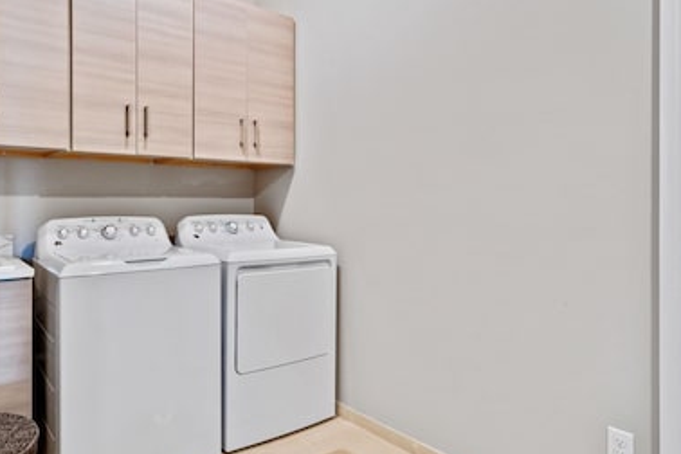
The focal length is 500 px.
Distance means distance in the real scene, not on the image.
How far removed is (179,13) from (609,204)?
83.5 inches

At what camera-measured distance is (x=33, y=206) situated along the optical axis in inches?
95.6

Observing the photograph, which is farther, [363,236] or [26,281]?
[363,236]

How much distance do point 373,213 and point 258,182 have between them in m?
1.11

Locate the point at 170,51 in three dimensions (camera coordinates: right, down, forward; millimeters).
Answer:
(-885, -909, 2451)

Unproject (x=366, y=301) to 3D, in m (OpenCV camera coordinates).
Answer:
(0.11, 0.38, 2.66)

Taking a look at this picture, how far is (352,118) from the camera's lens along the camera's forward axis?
2.67 metres

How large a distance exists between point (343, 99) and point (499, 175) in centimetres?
102

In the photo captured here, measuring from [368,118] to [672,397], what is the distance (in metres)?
1.63

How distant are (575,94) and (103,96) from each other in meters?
1.98

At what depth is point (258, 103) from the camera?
2.85 metres

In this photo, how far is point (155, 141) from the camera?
95.8 inches

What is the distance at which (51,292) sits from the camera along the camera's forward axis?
6.31 ft

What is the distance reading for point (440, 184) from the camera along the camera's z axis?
2275mm

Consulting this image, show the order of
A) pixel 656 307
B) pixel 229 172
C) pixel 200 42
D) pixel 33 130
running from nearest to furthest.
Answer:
pixel 656 307 < pixel 33 130 < pixel 200 42 < pixel 229 172

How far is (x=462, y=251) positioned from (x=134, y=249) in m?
1.60

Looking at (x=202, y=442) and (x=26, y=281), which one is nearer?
(x=26, y=281)

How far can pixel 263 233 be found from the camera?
3.05 metres

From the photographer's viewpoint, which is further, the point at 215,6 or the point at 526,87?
the point at 215,6

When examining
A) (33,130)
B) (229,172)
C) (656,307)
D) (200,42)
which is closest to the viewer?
(656,307)

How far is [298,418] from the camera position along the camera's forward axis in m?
2.62

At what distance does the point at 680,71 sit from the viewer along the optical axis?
161 centimetres

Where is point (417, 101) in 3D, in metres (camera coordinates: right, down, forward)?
(0.34, -0.59, 2.35)
